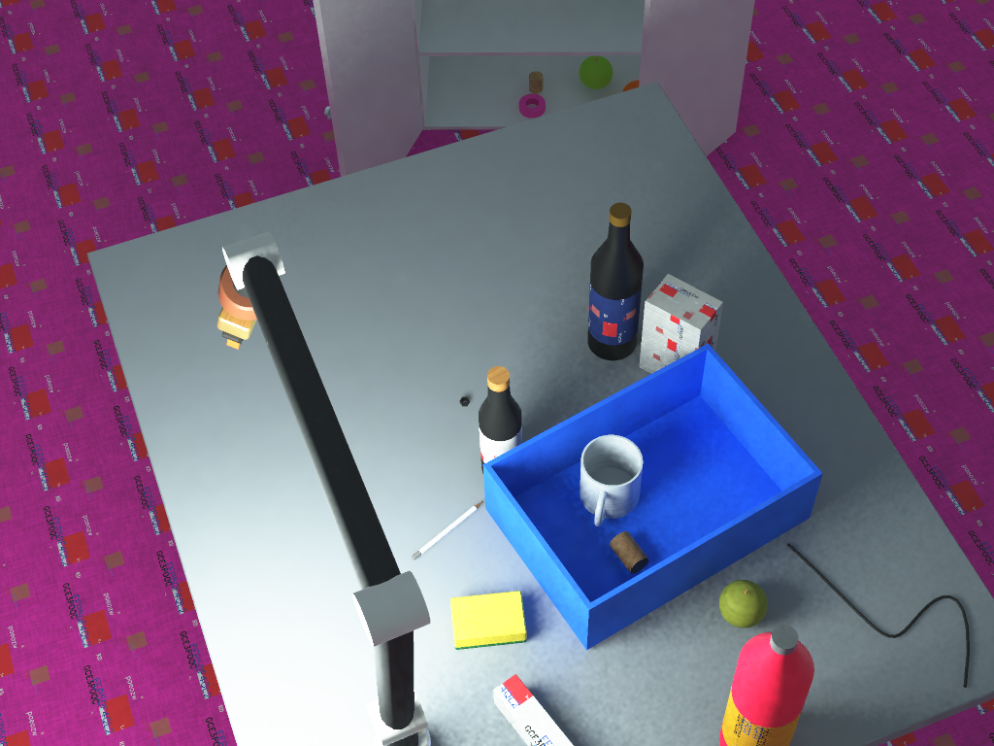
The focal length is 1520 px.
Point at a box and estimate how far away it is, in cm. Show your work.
Location: (677, 322)
Opposite edges: (644, 322), (718, 329)
Size in the image = sqrt((718 - 644)**2 + (329 - 322)**2) = 74 px
Real size ~ 10.8 cm
Distance = focal length * real size / size in the image = 1520 * 10.8 / 74 = 221.8 cm
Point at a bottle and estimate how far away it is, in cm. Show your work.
Location: (615, 290)
Opposite edges: (591, 280), (641, 282)
Size in the image = sqrt((641 - 591)**2 + (282 - 280)**2) = 50 px
Real size ~ 7.2 cm
Distance = focal length * real size / size in the image = 1520 * 7.2 / 50 = 218.9 cm
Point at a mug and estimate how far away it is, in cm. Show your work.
Location: (611, 477)
Opposite edges: (609, 517), (612, 435)
Size in the image = sqrt((612 - 609)**2 + (517 - 435)**2) = 82 px
Real size ~ 11.6 cm
Distance = focal length * real size / size in the image = 1520 * 11.6 / 82 = 215.0 cm
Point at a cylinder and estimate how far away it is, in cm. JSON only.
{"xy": [629, 552], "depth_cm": 208.4}
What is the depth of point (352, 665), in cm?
203.3
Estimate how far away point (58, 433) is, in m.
3.176
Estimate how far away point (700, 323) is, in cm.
214.7
